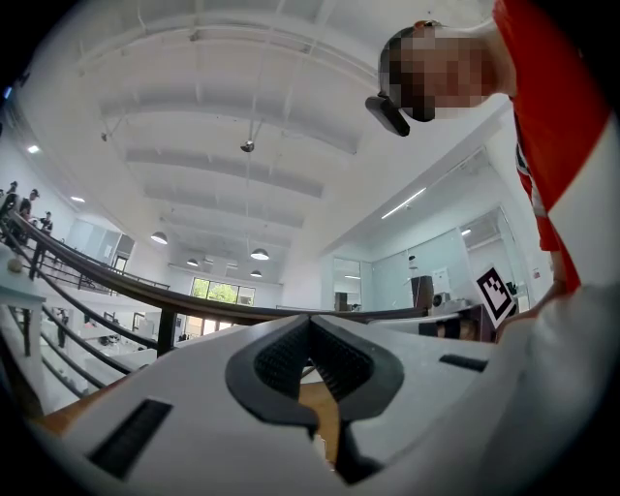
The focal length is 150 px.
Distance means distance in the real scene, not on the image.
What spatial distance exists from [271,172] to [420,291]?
3.346 metres

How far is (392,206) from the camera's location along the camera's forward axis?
5.282 feet

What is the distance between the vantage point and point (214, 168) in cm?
273.4

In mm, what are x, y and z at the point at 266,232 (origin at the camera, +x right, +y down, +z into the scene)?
(-1578, -511, 5302)

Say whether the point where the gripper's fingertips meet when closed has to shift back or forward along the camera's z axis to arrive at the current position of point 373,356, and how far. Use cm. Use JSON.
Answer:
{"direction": "back", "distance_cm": 5.4}

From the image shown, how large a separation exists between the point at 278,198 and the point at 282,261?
3498 mm

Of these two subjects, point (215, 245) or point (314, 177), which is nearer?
point (314, 177)

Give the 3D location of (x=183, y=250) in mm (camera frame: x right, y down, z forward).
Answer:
(-6032, 182, 5748)

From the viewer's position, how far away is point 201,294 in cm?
589.7

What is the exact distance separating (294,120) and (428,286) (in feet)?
9.376

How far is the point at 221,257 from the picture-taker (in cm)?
626.0

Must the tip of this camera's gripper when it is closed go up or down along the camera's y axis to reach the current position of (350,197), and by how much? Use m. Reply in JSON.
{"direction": "up", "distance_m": 0.886}

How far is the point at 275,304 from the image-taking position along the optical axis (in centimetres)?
636.0

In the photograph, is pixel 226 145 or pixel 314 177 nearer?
pixel 226 145

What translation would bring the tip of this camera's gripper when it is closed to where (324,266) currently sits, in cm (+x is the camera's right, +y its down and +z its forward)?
(35.8, 44.9, 346.7)

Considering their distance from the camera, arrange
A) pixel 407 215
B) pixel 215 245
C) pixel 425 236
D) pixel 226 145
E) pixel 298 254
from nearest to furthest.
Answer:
pixel 226 145
pixel 425 236
pixel 407 215
pixel 298 254
pixel 215 245

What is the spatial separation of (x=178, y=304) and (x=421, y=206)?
3916mm

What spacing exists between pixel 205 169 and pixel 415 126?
385.3 cm

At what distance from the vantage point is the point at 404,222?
10.462 ft

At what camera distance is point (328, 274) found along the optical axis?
355.2cm

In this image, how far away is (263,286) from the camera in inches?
255.17

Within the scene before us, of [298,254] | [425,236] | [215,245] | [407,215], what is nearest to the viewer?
[425,236]

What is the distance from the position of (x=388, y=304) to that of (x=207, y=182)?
220.29 inches

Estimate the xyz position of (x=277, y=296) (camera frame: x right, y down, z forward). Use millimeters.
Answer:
(-1474, 2343, 6504)

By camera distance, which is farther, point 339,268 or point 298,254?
point 298,254

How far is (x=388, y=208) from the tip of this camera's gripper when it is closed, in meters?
1.898

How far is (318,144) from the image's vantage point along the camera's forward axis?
86.66 inches
